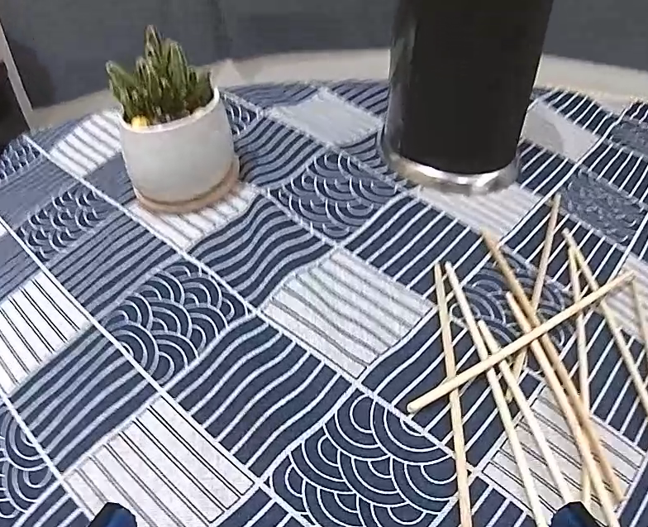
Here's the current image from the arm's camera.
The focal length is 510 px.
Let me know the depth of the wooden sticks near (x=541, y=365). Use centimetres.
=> 26.0 cm.
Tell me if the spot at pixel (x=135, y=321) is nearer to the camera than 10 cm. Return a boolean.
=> False
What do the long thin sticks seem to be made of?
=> The sticks seem to be made of light-coloured wood or bamboo.
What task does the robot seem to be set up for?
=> Picking up scattered sticks
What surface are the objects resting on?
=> A table with a patterned blue and white cloth
